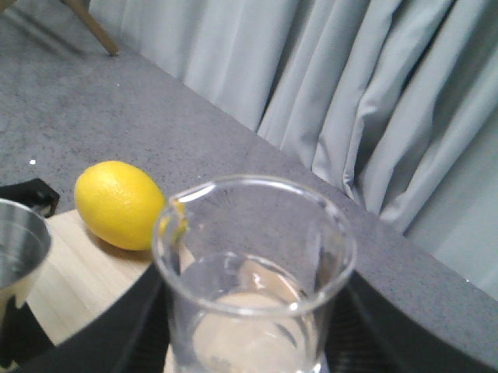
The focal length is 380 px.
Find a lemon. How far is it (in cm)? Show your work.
Position in the image: (120, 202)
Endpoints: (104, 240), (129, 164)
Apparent size = sqrt((129 - 104)^2 + (240 - 164)^2) = 80 px
True size ≈ 6.7 cm
Depth = focal length * true size / apparent size = 380 * 6.7 / 80 = 31.8 cm
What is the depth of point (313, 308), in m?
0.083
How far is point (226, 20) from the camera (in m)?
0.671
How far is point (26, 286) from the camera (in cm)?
14.3
